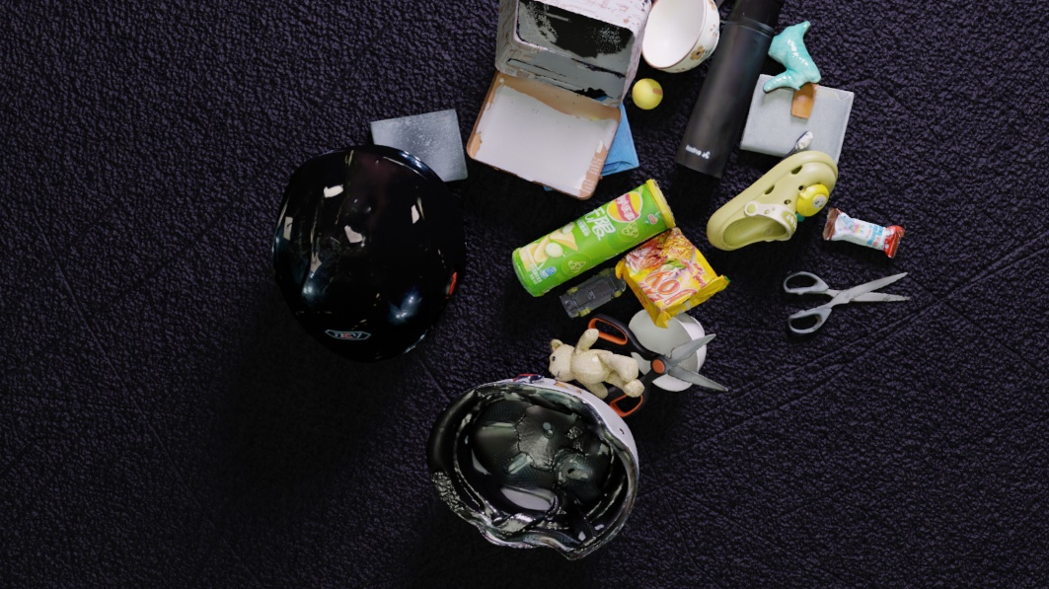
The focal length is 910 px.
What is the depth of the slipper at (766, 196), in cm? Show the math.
Edges: (717, 248), (833, 158)
Actual size across the line of sight ≈ 19.0 cm
Size in pixels = √((833 − 717)² + (248 − 158)²) = 147 px
Distance from the camera = focal length × actual size / size in pixels = 910 × 19.0 / 147 = 117.6 cm
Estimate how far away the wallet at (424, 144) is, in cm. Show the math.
Edges: (372, 142), (459, 128)
Actual size across the line of sight ≈ 11.9 cm
Size in pixels = √((459 − 372)² + (142 − 128)²) = 88 px
Distance from the camera = focal length × actual size / size in pixels = 910 × 11.9 / 88 = 123.1 cm
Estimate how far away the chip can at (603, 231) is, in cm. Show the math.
Edges: (518, 278), (666, 201)
Actual size across the line of sight ≈ 22.2 cm
Size in pixels = √((666 − 518)² + (278 − 201)²) = 167 px
Distance from the camera = focal length × actual size / size in pixels = 910 × 22.2 / 167 = 121.0 cm
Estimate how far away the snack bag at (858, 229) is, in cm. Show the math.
Edges: (826, 223), (899, 243)
Actual size across the line of sight ≈ 10.1 cm
Size in pixels = √((899 − 826)² + (243 − 223)²) = 76 px
Distance from the camera = focal length × actual size / size in pixels = 910 × 10.1 / 76 = 120.9 cm
